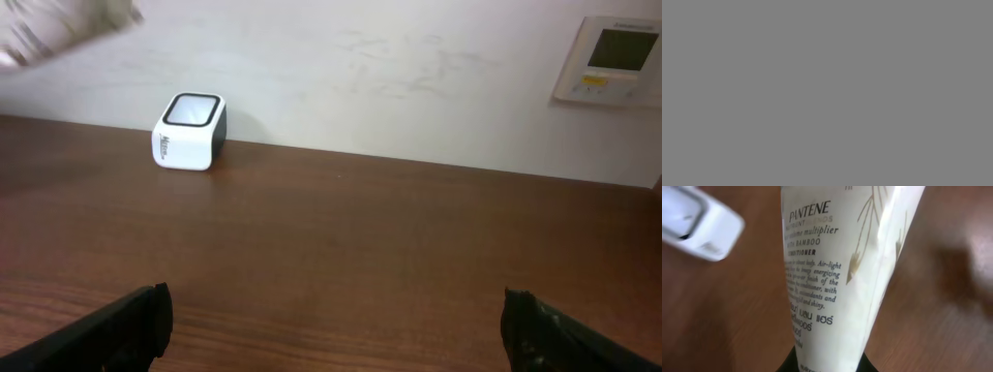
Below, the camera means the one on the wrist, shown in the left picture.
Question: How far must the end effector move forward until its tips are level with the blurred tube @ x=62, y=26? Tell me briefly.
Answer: The blurred tube @ x=62, y=26 lies ahead of the gripper tips, along the gripper axis, by 6.4in.

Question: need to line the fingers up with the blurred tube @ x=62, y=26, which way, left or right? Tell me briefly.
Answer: Compared with the jaws, the blurred tube @ x=62, y=26 is off to the left.

